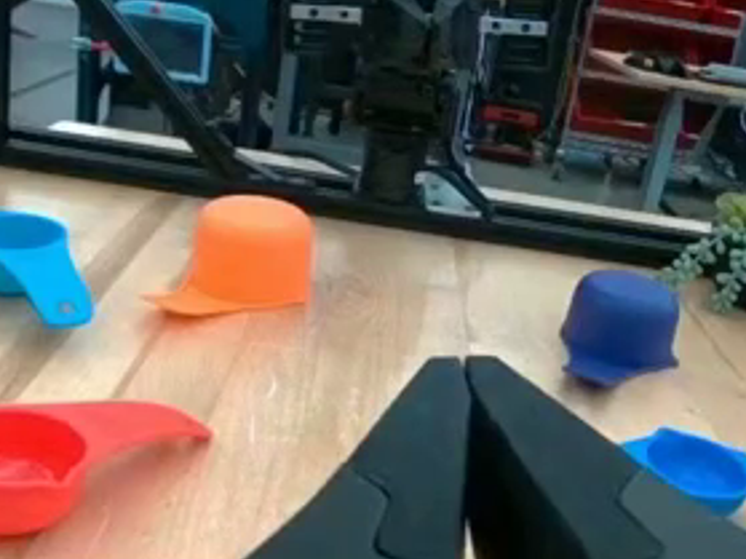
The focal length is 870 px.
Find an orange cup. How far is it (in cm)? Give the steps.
Position in the image: (247, 276)
Edges: (229, 196), (229, 311)
Apparent size = 311 − 196 = 115 px
True size ≈ 7.7 cm
Distance = focal length × true size / apparent size = 870 × 7.7 / 115 = 58.3 cm
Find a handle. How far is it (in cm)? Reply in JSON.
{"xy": [116, 426], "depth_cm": 36.9}
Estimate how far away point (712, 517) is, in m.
0.065
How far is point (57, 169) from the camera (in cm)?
75.0
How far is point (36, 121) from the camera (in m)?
0.807
